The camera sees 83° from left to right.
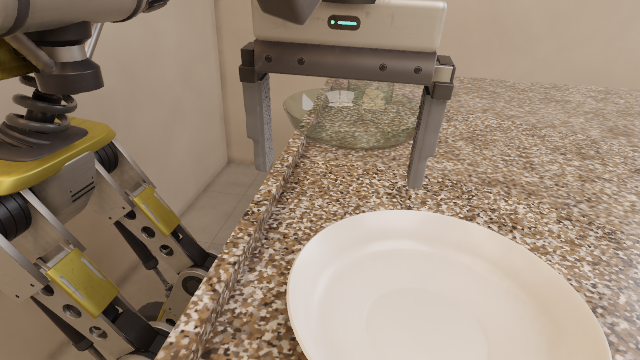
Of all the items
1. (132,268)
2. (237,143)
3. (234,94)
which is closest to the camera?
(132,268)

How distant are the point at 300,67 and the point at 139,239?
838 millimetres

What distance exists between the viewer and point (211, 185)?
7.217 ft

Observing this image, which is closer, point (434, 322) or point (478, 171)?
point (434, 322)

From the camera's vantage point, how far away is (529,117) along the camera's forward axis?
83.1 cm

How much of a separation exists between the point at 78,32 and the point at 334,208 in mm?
469

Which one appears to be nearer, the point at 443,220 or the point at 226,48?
the point at 443,220

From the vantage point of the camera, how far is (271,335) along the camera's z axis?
289mm

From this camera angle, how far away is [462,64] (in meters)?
1.977

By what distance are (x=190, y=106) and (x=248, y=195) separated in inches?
22.94

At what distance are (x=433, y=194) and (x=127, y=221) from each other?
70.0 centimetres

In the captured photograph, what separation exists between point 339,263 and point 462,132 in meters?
0.500

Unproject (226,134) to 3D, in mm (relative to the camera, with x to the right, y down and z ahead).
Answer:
(-615, -299, 2395)

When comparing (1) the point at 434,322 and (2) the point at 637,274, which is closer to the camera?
(1) the point at 434,322

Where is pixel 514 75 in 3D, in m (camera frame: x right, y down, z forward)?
(1.049, -0.564, 1.962)

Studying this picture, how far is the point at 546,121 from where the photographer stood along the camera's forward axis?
81.0cm

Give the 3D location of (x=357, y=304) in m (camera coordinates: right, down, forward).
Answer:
(0.032, 0.105, 0.308)

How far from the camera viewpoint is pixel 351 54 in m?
0.218

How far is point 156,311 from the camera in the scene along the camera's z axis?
1.098 meters

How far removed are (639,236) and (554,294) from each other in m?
0.243

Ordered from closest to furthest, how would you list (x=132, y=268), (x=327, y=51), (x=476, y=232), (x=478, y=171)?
(x=327, y=51), (x=476, y=232), (x=478, y=171), (x=132, y=268)

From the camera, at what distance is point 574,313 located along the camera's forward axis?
0.876 feet

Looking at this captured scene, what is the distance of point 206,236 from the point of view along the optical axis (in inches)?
69.37
